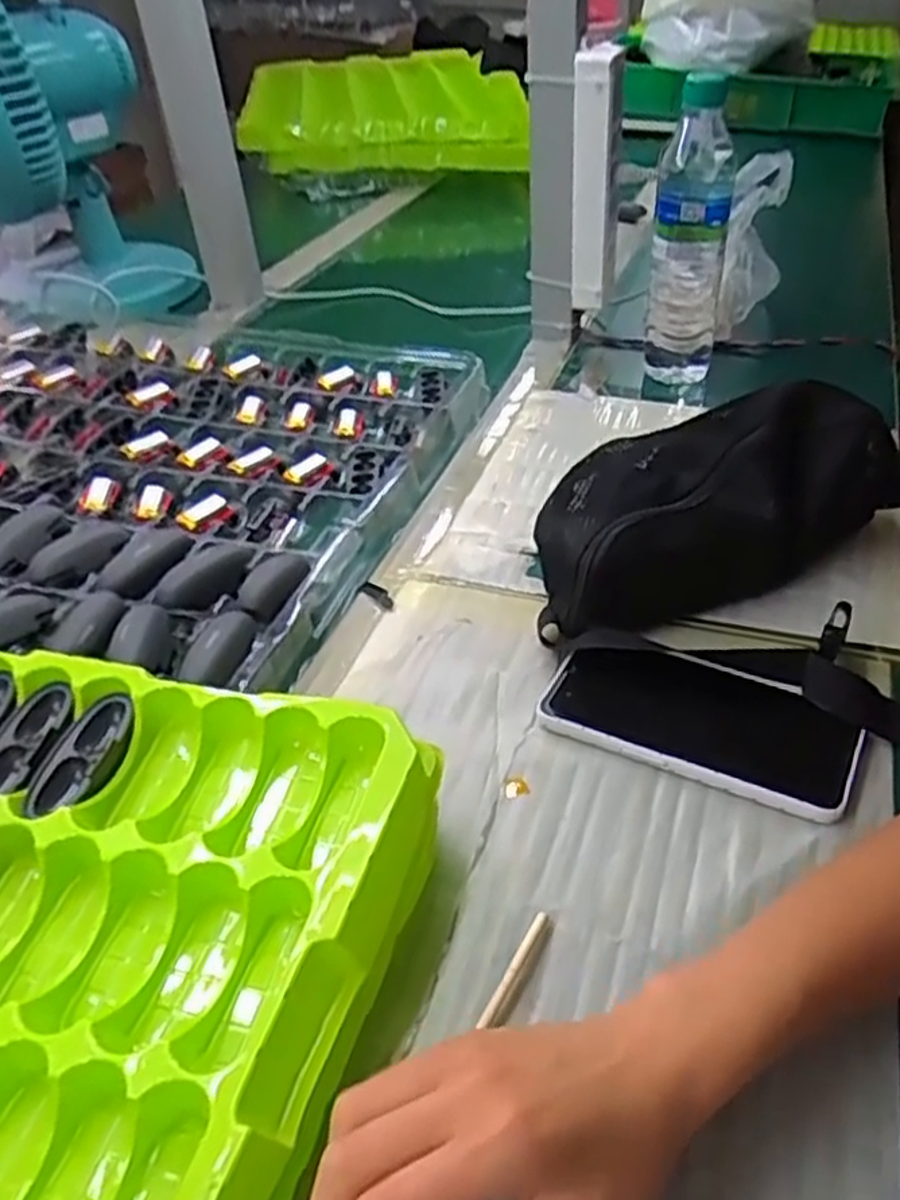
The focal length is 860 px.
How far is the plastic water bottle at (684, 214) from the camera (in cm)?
72.4
